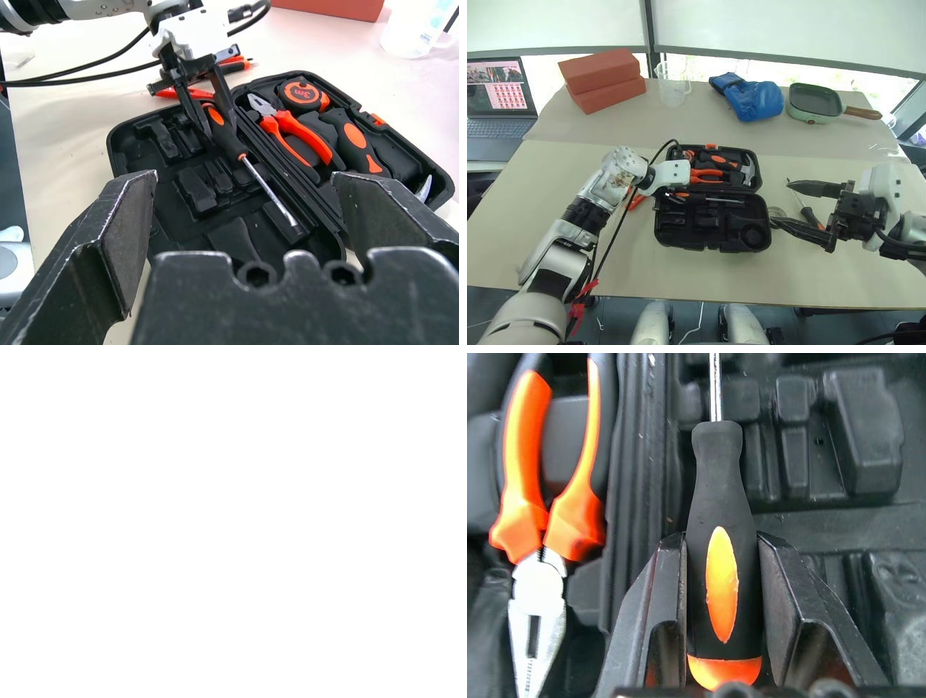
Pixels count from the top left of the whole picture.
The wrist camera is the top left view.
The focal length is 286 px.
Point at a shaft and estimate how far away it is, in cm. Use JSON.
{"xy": [269, 191], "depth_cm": 27.0}
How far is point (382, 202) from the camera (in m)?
0.073
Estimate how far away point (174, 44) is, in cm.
24.3
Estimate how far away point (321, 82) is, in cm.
37.8
